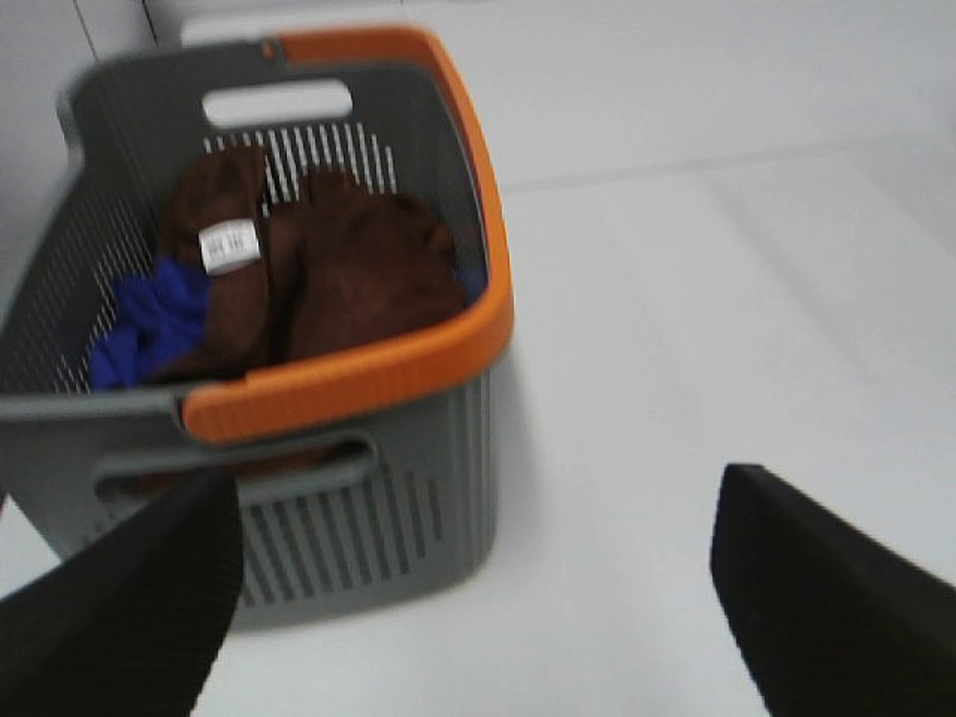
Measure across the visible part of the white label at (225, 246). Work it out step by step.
Actual span: about 3.5 cm
Edges: (200, 252), (258, 240)
Apparent span = sqrt((258 - 200)^2 + (252 - 240)^2) = 59 px
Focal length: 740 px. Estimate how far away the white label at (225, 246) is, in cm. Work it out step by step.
Depth = focal length * actual span / apparent span = 740 * 3.5 / 59 = 43.9 cm
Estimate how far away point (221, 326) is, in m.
0.43
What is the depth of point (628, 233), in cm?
70.1
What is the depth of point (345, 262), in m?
0.53
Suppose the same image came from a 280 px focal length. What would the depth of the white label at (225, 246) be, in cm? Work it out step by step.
Depth = focal length * actual span / apparent span = 280 * 3.5 / 59 = 16.6 cm
